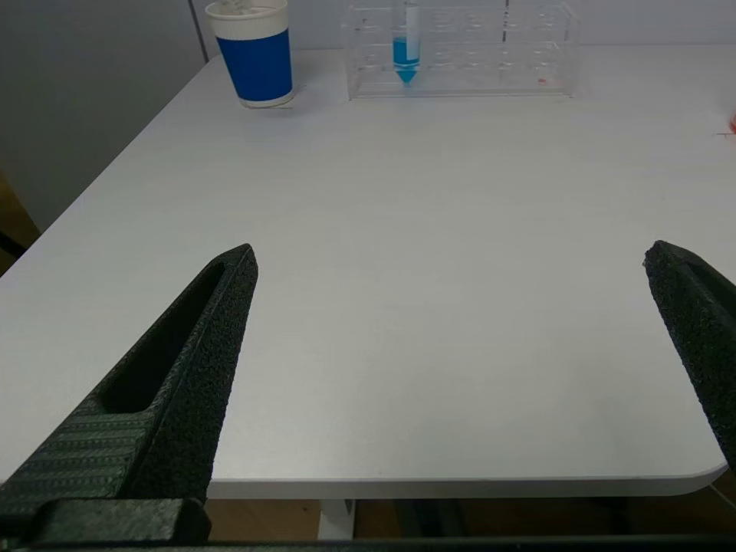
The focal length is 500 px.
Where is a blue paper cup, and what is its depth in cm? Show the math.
Location: (244, 48)
Edge pixels: (223, 55), (289, 50)
Span in the image = √((289 - 223)² + (55 - 50)²) = 66 px
Physical span ≈ 6.4 cm
Distance from the camera = focal length × physical span / span in the image = 500 × 6.4 / 66 = 48.5 cm
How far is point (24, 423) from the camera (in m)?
0.245
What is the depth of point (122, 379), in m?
0.080
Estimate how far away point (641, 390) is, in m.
0.250
